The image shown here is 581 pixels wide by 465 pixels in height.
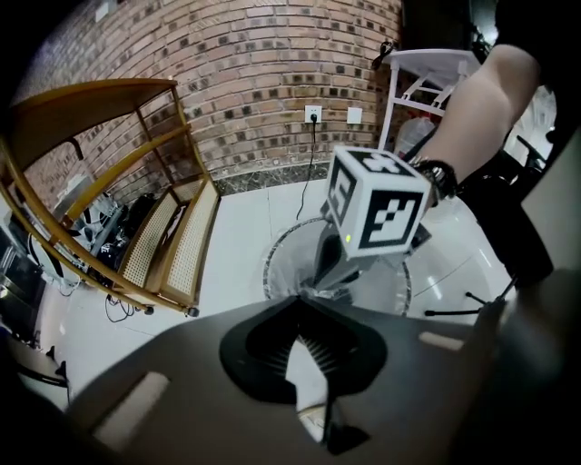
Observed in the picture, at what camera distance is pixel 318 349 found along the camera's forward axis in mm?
82

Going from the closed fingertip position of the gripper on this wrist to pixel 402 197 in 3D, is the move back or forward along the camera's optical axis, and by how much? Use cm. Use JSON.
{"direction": "back", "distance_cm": 3.0}

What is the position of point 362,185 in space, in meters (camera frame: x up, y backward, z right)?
(0.028, -0.077, 0.042)

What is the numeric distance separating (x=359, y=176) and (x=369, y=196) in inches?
0.56

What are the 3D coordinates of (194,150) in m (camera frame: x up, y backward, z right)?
(0.398, -0.536, -0.495)

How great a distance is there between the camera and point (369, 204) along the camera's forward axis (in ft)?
0.271

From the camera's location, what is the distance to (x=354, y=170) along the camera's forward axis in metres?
0.085

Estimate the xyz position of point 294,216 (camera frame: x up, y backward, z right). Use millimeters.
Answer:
(66, -648, 1)

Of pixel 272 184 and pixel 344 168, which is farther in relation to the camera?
pixel 272 184

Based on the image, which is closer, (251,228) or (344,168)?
(344,168)

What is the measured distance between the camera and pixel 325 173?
834 millimetres

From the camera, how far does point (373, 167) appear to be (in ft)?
0.280

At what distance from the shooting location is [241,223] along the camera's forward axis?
639 mm

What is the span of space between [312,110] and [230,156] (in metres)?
0.493

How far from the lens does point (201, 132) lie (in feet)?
1.708

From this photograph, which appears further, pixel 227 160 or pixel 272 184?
pixel 272 184

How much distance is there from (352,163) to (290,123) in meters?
0.709

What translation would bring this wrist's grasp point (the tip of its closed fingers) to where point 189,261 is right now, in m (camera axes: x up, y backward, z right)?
(-0.053, -0.292, -0.372)

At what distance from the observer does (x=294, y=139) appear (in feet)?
2.164

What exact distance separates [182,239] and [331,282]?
18.87 inches

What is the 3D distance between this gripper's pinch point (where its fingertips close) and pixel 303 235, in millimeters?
165

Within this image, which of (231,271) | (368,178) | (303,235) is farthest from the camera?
(231,271)

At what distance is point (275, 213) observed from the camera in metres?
0.669

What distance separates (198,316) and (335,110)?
3.575ft

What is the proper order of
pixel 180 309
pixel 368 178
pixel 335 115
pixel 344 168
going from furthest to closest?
pixel 335 115
pixel 180 309
pixel 344 168
pixel 368 178

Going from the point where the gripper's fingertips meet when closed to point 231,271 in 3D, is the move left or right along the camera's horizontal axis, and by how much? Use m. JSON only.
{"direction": "left", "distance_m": 0.245}

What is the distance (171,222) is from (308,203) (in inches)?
30.62
